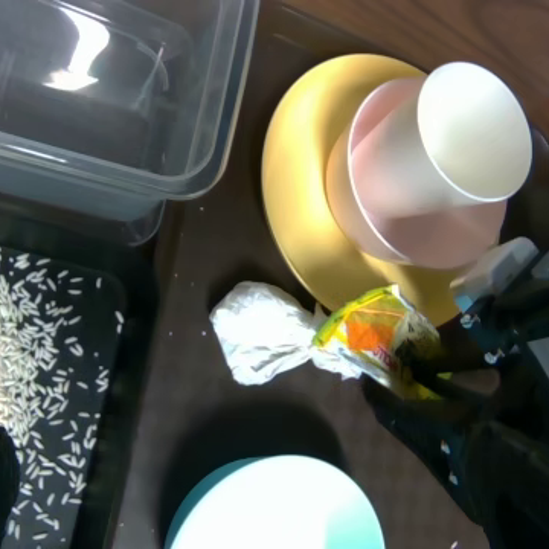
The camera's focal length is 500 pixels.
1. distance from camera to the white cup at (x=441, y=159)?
Approximately 0.250 metres.
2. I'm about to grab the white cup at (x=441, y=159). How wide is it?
Approximately 0.067 metres.
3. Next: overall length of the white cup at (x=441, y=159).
Approximately 0.094 metres.
